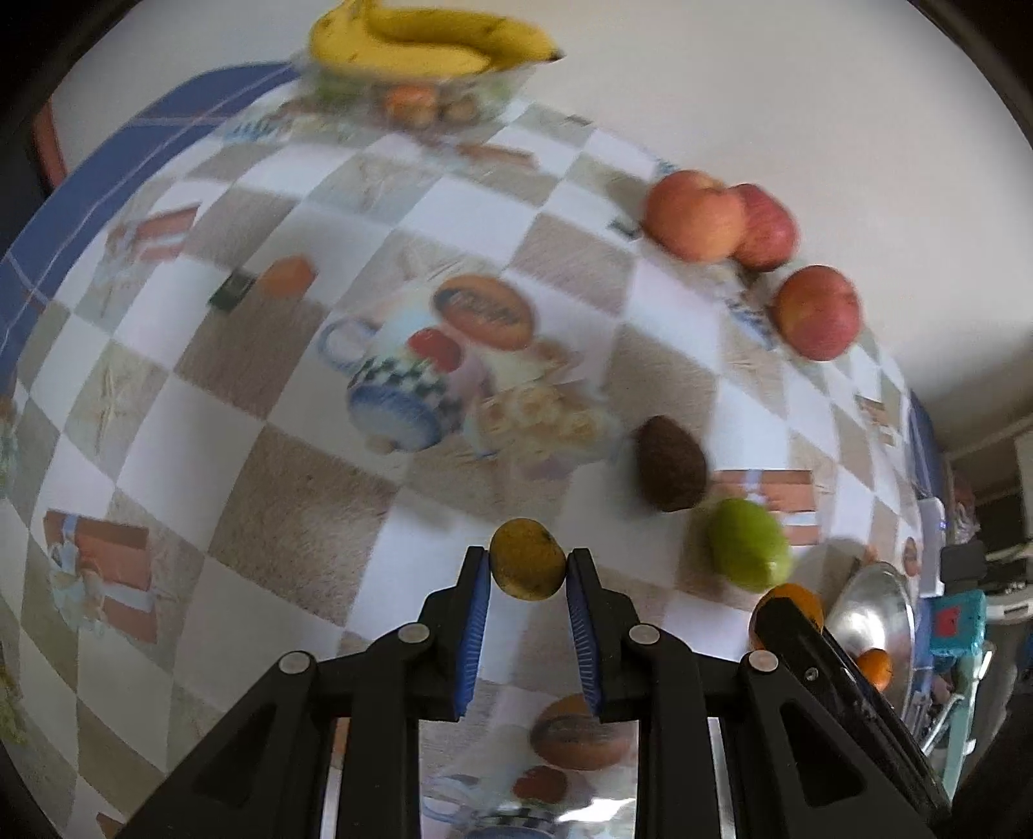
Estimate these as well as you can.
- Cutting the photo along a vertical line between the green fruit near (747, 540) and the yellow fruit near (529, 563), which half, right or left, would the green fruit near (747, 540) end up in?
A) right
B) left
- A
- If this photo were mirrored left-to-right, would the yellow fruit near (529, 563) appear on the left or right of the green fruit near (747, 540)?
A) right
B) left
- A
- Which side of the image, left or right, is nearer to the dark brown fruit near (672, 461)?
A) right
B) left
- A
